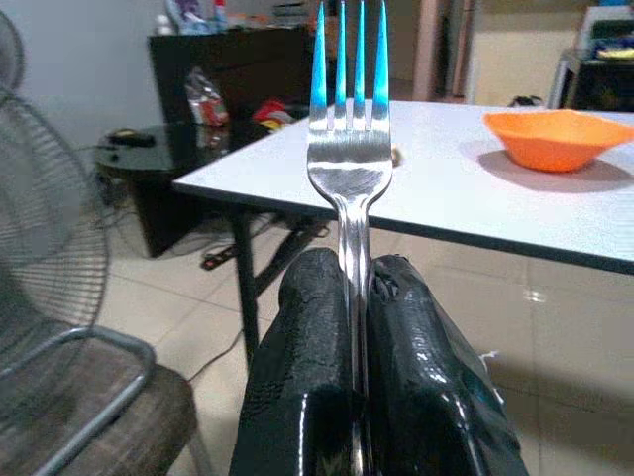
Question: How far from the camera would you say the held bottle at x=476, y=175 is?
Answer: Not in frame

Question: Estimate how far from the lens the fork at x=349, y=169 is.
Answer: About 11.8 centimetres

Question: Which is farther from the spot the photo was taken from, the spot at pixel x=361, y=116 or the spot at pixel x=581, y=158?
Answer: The spot at pixel x=581, y=158

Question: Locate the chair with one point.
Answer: x=90, y=398

